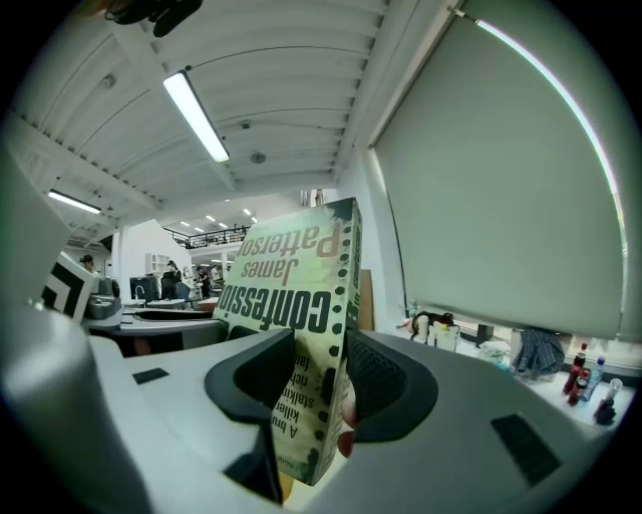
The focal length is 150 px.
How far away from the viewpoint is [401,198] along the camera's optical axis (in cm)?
138.9

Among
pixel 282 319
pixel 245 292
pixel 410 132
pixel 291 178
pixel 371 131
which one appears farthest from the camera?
pixel 291 178

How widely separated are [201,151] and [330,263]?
2.59 metres

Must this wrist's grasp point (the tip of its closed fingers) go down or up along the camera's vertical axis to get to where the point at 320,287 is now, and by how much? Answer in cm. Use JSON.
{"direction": "up", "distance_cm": 2.8}

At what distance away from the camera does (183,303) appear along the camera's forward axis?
2.18 metres

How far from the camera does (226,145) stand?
1563 mm

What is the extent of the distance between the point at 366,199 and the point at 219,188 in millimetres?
2623

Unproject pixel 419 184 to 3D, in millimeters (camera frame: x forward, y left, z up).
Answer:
(1109, -879, 615)

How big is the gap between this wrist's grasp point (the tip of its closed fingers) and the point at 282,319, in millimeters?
22

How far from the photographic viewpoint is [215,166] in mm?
1678

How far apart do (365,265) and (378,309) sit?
24.24 inches

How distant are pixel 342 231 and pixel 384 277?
62.79 inches

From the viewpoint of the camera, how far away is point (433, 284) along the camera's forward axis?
43.36 inches

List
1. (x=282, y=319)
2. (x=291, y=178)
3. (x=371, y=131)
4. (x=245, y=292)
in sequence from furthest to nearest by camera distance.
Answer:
(x=291, y=178) > (x=371, y=131) > (x=245, y=292) > (x=282, y=319)

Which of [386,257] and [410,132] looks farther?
[386,257]

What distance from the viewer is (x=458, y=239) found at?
2.721 feet

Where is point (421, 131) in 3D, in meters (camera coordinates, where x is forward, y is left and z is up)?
(0.897, -0.852, 1.028)

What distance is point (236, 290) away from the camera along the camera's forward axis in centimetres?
13.7

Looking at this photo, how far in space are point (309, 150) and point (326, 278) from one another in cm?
250.7

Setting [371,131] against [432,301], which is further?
[371,131]

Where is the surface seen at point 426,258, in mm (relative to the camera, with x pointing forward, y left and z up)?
(1172, -952, -38)

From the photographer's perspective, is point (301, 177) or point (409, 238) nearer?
point (409, 238)

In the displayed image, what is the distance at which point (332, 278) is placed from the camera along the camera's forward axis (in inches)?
4.31

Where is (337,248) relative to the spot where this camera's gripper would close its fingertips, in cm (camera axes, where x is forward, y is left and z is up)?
(1.1, -2.1, 5.8)

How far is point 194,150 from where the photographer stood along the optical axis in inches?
56.72

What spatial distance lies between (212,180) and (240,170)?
0.60 meters

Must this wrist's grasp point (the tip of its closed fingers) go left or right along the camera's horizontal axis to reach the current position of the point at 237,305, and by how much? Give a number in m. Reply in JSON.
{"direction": "left", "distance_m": 0.072}
